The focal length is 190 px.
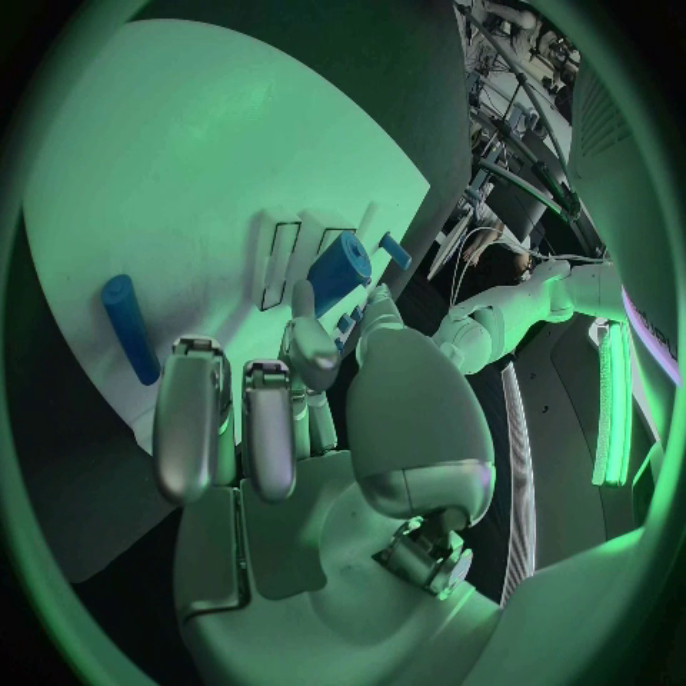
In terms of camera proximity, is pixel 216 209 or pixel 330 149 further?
pixel 330 149

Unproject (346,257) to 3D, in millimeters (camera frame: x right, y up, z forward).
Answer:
(5, 41, 112)

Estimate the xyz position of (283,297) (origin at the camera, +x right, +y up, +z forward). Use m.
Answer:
(-0.040, 0.026, 0.138)

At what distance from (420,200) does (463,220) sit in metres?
1.42

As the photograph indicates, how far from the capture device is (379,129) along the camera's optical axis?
107 mm

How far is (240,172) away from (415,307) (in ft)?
7.09

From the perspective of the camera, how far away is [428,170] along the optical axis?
0.688ft

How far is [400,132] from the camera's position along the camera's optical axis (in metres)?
0.12

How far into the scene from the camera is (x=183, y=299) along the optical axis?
0.08 m

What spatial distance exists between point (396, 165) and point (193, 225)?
0.18 m

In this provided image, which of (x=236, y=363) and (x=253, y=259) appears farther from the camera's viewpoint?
(x=236, y=363)

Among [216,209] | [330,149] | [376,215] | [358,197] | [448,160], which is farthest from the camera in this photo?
[448,160]

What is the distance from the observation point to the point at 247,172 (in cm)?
7.1

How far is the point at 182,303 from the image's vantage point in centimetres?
8.3

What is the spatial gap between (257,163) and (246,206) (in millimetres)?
19

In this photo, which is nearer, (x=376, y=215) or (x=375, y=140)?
(x=375, y=140)

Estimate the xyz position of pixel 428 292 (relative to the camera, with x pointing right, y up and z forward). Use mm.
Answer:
(1106, 489, 2169)

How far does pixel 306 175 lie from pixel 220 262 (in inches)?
2.49

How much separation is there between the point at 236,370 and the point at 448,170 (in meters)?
0.41

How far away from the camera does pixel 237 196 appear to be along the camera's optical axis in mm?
75

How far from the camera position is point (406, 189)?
19.8 cm

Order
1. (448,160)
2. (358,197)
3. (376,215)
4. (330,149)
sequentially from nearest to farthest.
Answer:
(330,149) → (358,197) → (376,215) → (448,160)

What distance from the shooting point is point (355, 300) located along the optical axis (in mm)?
303
